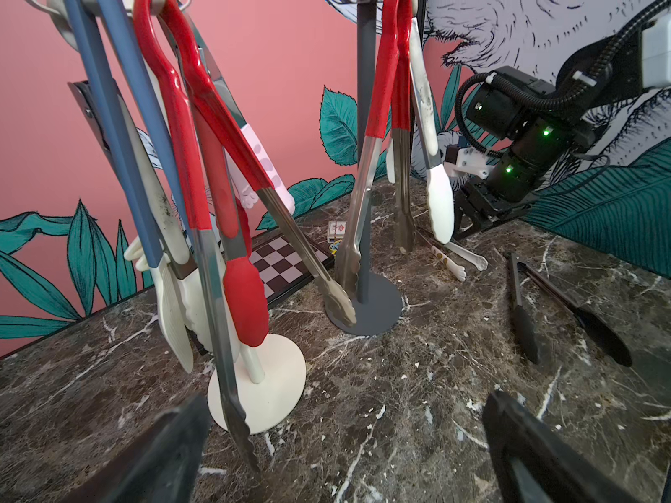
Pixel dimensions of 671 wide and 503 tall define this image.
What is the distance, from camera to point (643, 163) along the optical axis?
52.3cm

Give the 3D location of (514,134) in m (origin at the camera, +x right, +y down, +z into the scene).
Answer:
(0.233, -0.142, 0.357)

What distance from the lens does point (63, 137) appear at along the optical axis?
1.449 feet

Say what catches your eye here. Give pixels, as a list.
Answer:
- small box (337, 230)

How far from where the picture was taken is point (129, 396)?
1.369 feet

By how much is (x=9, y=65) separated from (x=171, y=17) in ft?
1.42

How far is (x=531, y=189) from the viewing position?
14.95 inches

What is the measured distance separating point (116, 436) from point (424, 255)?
0.57m

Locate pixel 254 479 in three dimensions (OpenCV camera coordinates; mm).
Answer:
(-93, 246, 333)

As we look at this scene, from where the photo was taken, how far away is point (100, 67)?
144 millimetres

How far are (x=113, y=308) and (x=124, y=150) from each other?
508 millimetres

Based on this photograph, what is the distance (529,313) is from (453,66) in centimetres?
61.5

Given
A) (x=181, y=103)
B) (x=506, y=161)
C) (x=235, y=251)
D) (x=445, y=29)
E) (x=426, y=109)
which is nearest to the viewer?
(x=181, y=103)

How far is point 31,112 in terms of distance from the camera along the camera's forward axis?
0.41m

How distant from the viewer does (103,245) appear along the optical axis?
53.4 centimetres

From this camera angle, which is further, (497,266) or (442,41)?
(442,41)

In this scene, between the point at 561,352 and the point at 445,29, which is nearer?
the point at 561,352

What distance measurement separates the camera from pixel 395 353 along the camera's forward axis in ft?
1.44
